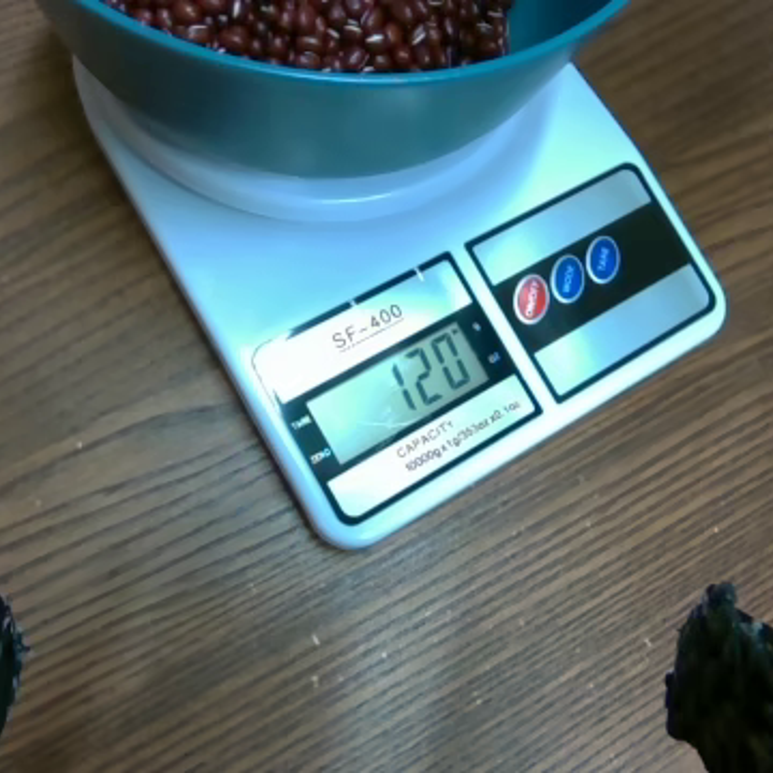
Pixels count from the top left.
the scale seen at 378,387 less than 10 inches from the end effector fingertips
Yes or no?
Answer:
yes
